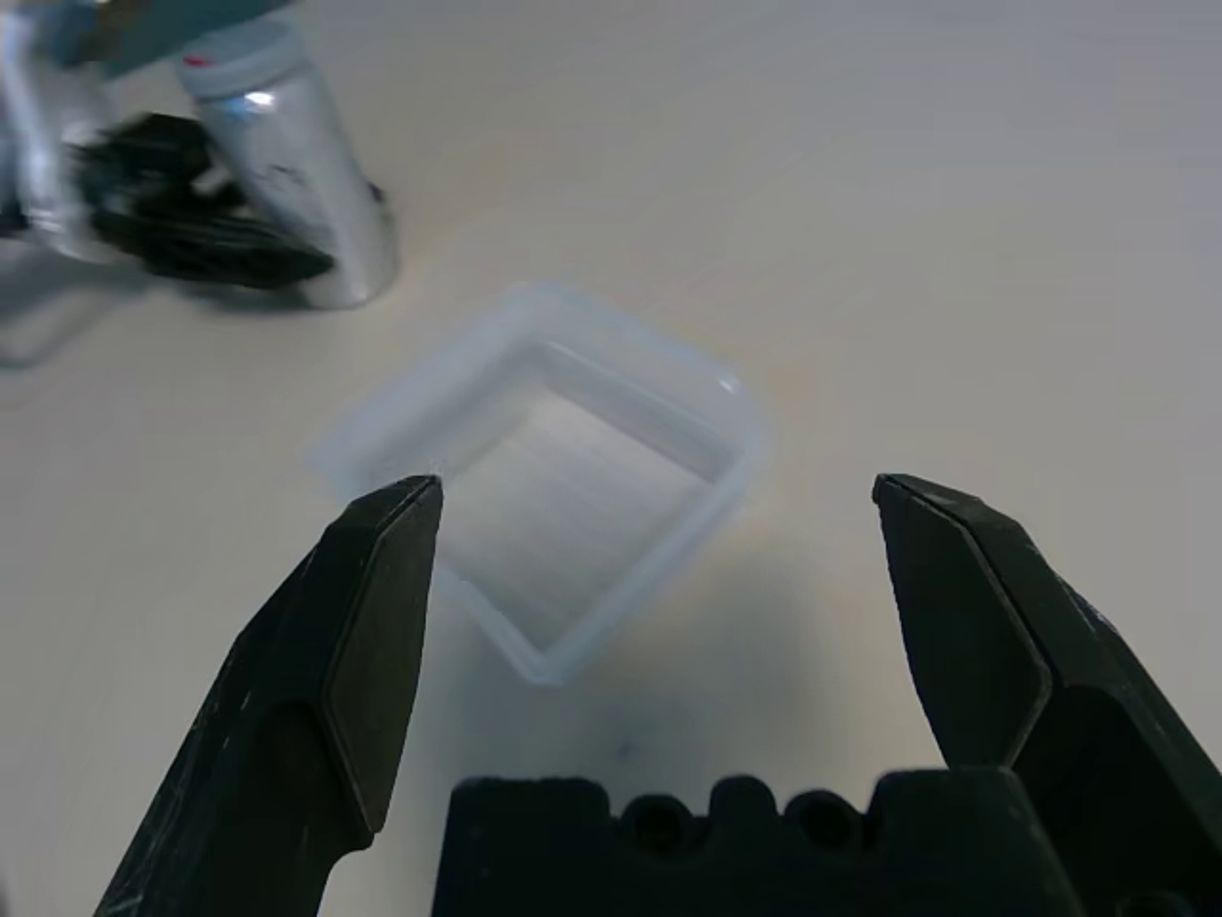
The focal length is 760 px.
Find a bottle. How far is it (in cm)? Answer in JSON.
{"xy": [264, 106], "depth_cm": 30.0}
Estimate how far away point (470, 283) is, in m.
0.35
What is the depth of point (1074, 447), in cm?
22.6
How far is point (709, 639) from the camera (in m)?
0.20
